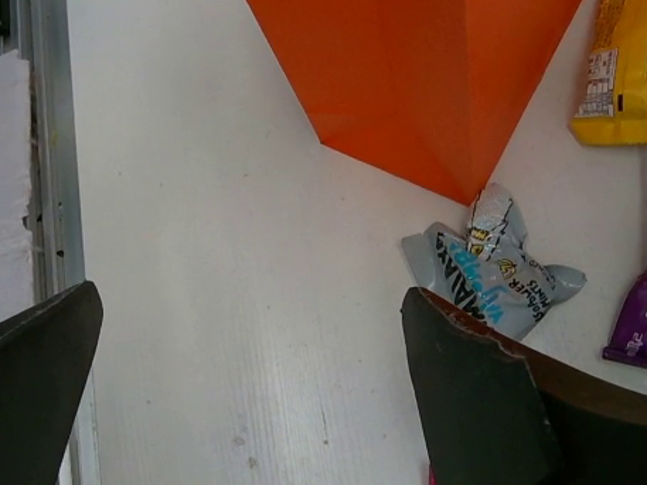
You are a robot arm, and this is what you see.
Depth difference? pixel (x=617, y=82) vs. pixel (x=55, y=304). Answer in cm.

20.2 centimeters

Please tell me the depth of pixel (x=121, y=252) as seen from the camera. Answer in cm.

39.4 centimeters

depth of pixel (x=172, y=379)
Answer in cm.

36.2 centimeters

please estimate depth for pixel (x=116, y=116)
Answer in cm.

42.6 centimeters

